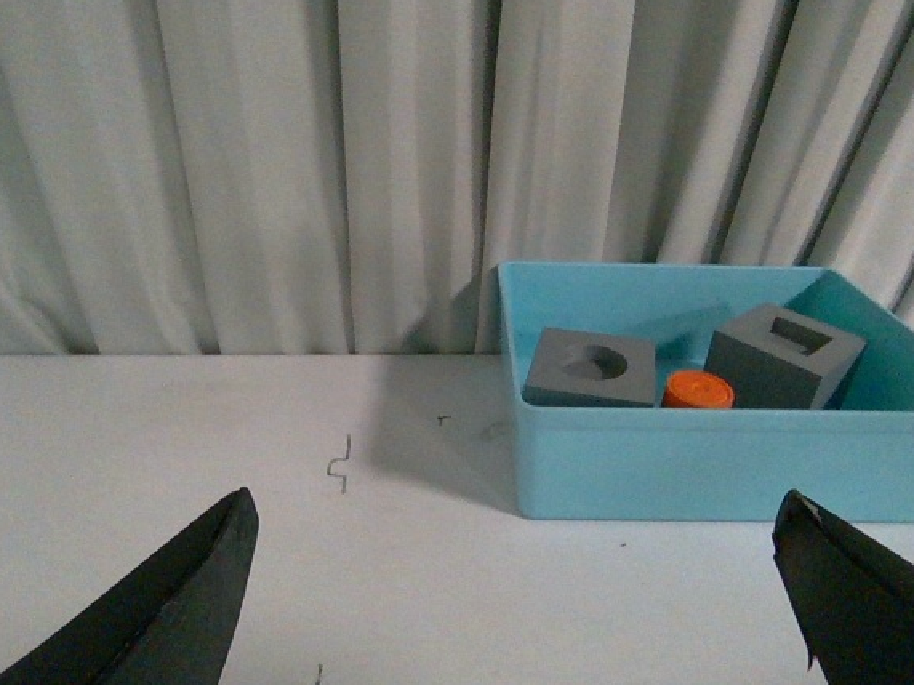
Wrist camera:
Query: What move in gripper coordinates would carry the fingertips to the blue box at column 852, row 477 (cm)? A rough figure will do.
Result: 27 centimeters right / 21 centimeters down / 25 centimeters forward.
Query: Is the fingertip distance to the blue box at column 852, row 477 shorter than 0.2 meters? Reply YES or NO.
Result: NO.
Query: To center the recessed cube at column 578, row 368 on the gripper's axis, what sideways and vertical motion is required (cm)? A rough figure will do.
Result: 9 centimeters right / 18 centimeters down.
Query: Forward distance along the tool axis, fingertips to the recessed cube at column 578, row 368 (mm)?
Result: 340 millimeters.
